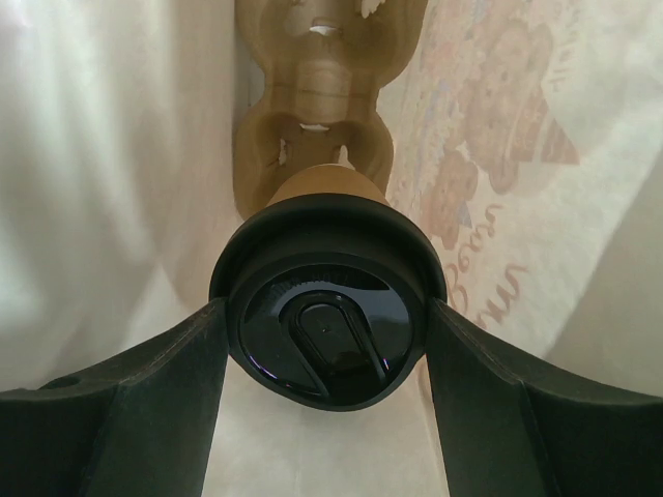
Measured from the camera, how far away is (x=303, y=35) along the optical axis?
0.246 meters

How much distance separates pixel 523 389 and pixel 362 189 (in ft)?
0.402

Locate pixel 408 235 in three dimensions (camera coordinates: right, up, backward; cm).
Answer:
(2.6, 0.6, -13.6)

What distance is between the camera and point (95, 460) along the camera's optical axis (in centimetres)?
6.2

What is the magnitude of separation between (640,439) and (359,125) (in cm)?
25.4

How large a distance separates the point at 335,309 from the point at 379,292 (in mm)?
17

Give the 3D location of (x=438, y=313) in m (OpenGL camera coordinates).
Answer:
(0.032, -0.018, -0.124)

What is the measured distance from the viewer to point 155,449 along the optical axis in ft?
0.257

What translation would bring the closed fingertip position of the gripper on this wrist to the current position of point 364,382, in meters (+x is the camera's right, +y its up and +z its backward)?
(0.014, -0.030, -0.004)

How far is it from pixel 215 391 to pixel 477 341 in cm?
7.5

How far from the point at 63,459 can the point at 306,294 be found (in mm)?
86

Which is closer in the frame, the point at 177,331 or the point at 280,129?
the point at 177,331

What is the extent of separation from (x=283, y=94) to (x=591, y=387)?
24.1cm

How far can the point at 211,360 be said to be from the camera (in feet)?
0.378

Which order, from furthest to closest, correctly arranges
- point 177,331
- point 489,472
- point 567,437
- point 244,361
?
point 244,361 → point 177,331 → point 489,472 → point 567,437

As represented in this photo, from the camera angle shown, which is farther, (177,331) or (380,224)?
(380,224)

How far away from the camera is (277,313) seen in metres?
0.140

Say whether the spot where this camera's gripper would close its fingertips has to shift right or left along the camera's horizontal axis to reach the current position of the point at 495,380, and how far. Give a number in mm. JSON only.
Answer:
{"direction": "right", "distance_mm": 33}

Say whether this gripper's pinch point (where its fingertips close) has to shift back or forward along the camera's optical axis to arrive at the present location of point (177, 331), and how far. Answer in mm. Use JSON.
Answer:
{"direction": "back", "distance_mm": 42}

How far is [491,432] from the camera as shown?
0.261ft

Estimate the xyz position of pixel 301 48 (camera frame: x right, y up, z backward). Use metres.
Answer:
(-0.018, 0.126, -0.249)

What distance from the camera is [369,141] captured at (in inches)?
11.14

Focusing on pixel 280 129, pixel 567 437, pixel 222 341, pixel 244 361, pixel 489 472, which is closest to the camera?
pixel 567 437

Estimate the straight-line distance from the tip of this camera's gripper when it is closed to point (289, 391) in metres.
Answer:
0.038

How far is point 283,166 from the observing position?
0.989 feet

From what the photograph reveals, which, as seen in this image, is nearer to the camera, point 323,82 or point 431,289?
point 431,289

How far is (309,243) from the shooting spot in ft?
0.420
